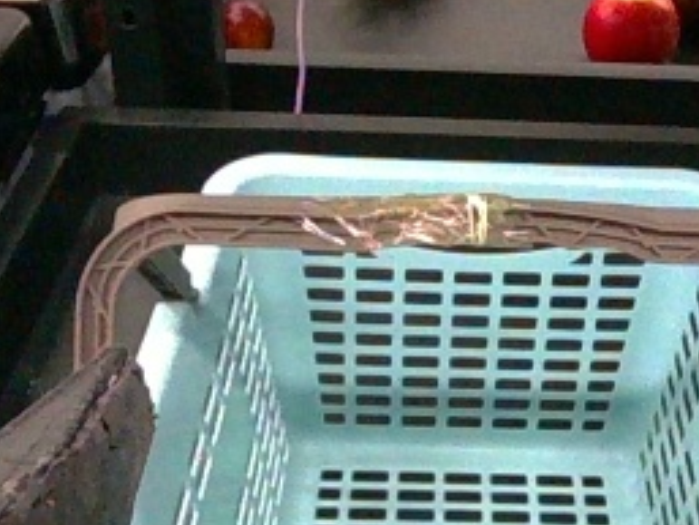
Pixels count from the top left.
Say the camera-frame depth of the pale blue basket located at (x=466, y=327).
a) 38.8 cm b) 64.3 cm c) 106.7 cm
b)
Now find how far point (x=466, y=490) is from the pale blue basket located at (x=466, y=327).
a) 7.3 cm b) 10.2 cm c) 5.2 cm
b)
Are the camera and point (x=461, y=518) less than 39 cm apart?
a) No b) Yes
a)
